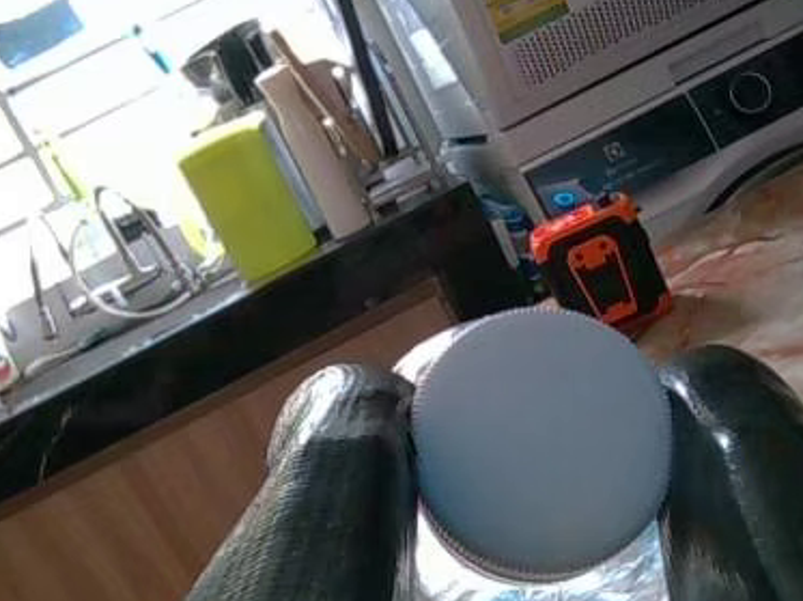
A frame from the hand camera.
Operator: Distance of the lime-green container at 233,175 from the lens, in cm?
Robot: roughly 112.9 cm
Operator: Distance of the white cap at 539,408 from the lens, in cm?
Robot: roughly 9.0 cm
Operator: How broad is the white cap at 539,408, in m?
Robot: roughly 0.026 m
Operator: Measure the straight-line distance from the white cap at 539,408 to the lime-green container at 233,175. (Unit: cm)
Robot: roughly 111.2 cm
